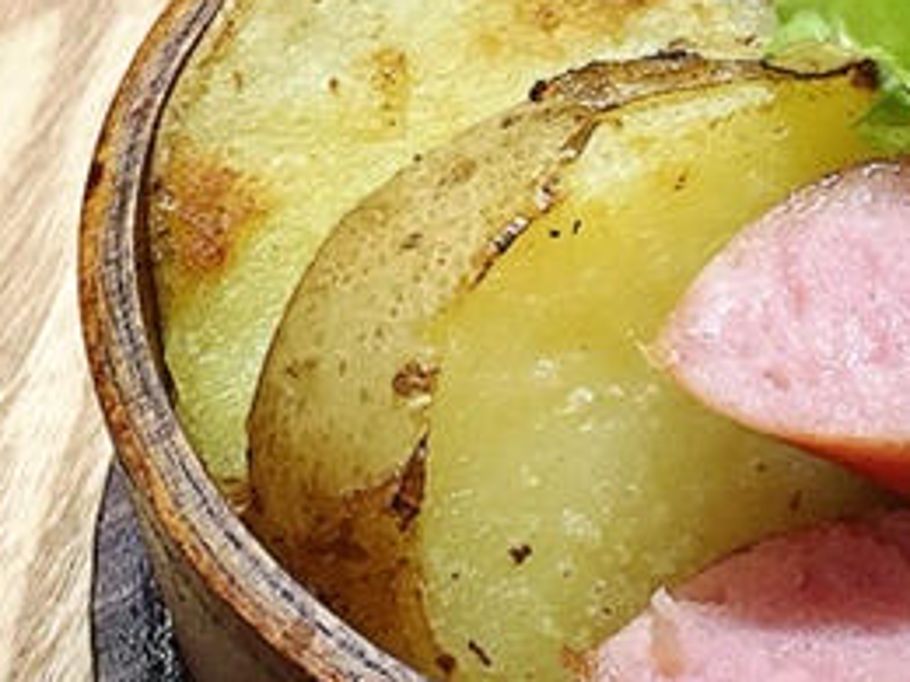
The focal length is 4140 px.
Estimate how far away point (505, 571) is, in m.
0.29
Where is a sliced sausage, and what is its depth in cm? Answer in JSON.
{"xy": [894, 655], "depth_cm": 28.5}
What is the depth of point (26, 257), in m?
0.38
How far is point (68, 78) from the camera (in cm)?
40.0
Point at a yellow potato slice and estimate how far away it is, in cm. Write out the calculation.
Pixel: (533, 379)
Endpoints: (379, 638), (729, 64)
Span in the image = sqrt((729 - 379)^2 + (638 - 64)^2) = 672 px
Real span ≈ 4.8 cm
Depth = focal length * real span / span in the image = 4140 * 4.8 / 672 = 29.6 cm
